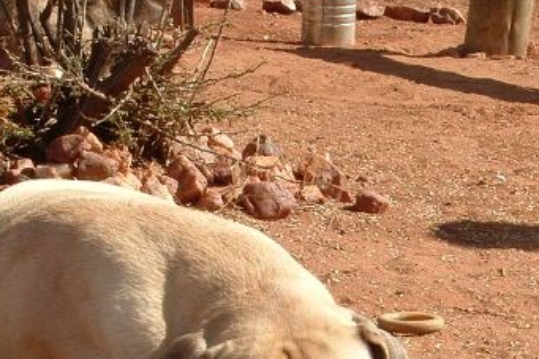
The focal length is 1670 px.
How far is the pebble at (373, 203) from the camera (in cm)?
782.8
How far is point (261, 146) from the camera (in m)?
8.375
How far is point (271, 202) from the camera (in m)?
7.539
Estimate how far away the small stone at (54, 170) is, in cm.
716.4
